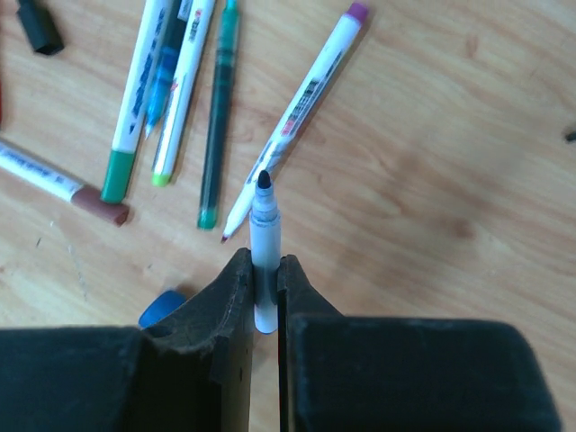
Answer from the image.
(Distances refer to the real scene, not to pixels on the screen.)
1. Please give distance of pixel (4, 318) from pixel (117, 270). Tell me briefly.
About 10.2 centimeters apart.
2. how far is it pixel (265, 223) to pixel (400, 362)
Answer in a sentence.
My estimate is 8.1 centimeters.
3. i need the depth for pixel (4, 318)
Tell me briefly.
Estimated at 26.2 centimeters.
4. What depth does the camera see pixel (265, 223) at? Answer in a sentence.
Its depth is about 11.0 centimeters.
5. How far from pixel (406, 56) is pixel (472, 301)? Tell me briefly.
Close to 12.3 centimeters.
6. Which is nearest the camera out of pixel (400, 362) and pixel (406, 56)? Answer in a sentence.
Pixel (400, 362) is closest.
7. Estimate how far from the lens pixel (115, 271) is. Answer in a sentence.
The camera is 23.4 centimeters from pixel (115, 271).
